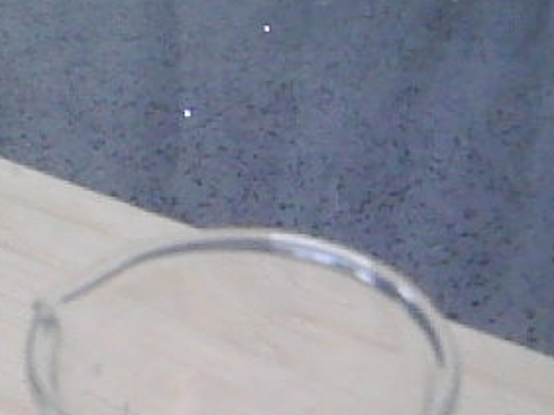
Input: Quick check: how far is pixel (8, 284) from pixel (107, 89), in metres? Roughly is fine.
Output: 0.16 metres.
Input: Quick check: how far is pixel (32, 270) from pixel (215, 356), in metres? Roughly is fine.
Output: 0.06 metres.
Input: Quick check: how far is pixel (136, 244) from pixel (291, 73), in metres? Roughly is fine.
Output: 0.17 metres.
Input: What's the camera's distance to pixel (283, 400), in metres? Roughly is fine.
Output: 0.19 metres.
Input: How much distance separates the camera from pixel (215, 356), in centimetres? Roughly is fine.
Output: 20 centimetres.
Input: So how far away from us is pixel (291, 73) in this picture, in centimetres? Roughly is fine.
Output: 39 centimetres.
